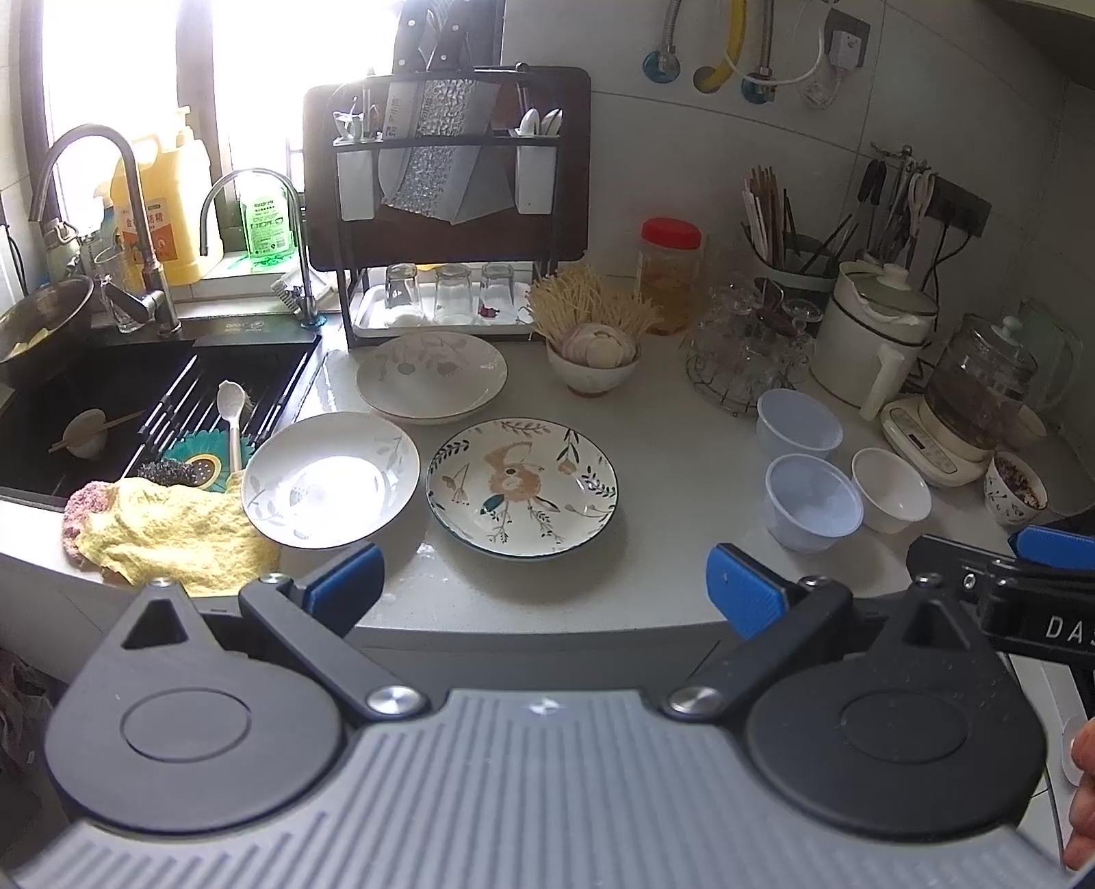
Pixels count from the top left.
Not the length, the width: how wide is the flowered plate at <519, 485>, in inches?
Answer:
7.3 in
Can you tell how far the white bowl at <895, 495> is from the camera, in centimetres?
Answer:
54.4 cm
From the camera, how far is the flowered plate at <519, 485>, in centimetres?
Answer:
52.2 cm
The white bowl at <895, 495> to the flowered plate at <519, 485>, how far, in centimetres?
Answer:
47.5 cm
